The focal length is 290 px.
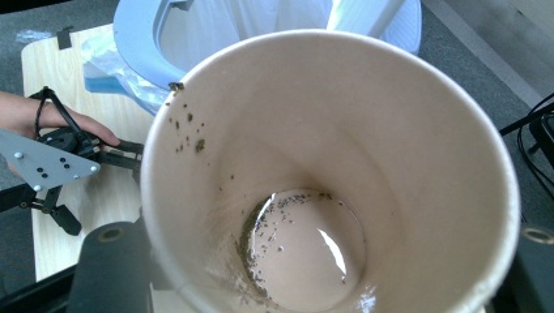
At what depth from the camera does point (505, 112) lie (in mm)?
1315

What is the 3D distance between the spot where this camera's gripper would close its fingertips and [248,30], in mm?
271

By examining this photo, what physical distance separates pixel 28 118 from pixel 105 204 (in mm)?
138

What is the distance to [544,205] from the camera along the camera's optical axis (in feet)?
3.596

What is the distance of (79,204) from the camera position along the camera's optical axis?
1.267ft

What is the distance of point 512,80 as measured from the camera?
1.408 meters

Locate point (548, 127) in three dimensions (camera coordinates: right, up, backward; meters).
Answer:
(0.770, 0.082, -0.801)

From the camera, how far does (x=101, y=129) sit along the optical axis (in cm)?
33.1

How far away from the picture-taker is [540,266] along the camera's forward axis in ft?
0.188

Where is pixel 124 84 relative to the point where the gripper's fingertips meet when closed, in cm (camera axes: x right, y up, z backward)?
(-13.0, 6.4, -11.2)

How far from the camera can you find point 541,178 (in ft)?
3.726

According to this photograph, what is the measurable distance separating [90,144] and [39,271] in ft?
0.612

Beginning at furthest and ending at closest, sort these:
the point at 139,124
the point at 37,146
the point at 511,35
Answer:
the point at 511,35, the point at 139,124, the point at 37,146

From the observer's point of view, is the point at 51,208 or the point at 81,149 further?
the point at 51,208

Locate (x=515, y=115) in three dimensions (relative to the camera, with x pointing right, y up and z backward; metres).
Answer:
(1.111, 0.190, -1.310)

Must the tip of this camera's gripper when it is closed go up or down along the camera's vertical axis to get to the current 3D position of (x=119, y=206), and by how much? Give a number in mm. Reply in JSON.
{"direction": "down", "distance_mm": 63}

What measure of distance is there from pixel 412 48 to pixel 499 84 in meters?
1.601

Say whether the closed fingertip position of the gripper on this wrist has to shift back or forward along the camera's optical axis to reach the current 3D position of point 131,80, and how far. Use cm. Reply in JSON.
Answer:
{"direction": "forward", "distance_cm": 8.5}

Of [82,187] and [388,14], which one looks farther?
[82,187]

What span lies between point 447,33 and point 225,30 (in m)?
1.651

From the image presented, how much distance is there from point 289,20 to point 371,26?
0.146m

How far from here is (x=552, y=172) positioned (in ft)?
3.756

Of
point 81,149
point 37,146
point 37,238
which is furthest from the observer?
point 37,238

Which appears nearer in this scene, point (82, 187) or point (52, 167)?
point (52, 167)

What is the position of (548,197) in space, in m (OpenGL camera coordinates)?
(1.065, -0.163, -1.107)

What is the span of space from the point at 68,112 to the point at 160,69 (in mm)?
217

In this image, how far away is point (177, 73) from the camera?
17.8 cm
